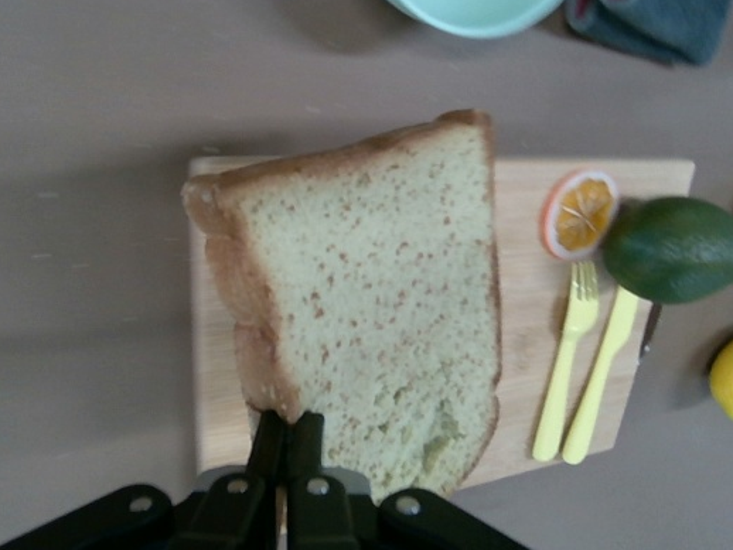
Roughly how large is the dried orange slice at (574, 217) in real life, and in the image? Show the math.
True span: about 5.8 cm
Endpoints: (553, 255), (601, 172)
Apparent span = sqrt((601 - 553)^2 + (255 - 172)^2) = 96 px
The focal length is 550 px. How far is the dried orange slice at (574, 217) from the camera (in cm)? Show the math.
Depth = focal length * true span / apparent span = 550 * 5.8 / 96 = 33.2 cm
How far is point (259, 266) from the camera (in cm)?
15.4
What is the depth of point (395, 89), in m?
0.287
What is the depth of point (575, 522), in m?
0.482
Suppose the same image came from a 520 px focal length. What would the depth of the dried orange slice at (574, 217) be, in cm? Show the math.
Depth = focal length * true span / apparent span = 520 * 5.8 / 96 = 31.4 cm
